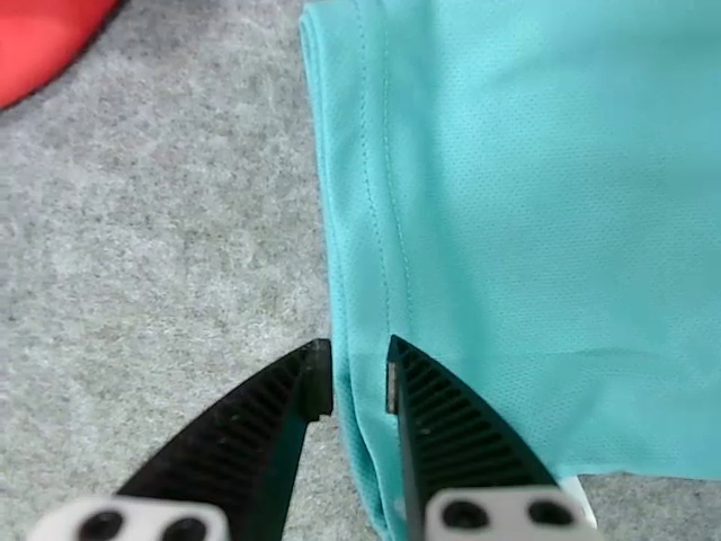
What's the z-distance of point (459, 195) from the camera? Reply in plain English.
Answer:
Maybe 15.1cm.
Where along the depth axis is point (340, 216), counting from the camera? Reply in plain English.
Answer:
Around 14.4cm.
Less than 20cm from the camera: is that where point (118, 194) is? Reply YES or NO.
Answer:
YES
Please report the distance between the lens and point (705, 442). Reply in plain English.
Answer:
Estimated at 16.0cm.
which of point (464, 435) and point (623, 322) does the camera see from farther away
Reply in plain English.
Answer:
It would be point (623, 322).
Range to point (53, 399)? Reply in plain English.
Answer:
It's roughly 17.8cm from the lens.
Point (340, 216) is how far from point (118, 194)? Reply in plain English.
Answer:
Straight line: 7.1cm.
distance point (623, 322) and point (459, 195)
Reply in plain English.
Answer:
~6.3cm
